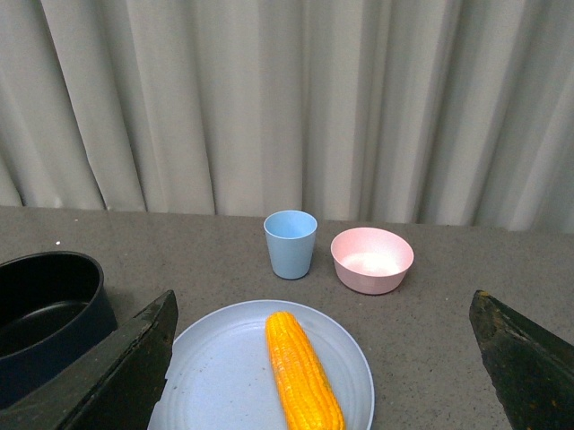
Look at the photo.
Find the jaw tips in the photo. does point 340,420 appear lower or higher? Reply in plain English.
In the photo, point 340,420 appears lower than the jaw tips.

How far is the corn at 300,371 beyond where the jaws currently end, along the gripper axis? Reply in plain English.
In the gripper's forward direction, the gap from the tips to the corn at 300,371 measures 14.6 cm.

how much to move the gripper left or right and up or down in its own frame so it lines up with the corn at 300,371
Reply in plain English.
The alignment correction needed for the corn at 300,371 in the tool frame is 0.4 cm to the right and 22.7 cm down.

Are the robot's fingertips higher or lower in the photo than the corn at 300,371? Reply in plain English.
In the photo, the robot's fingertips appear higher than the corn at 300,371.

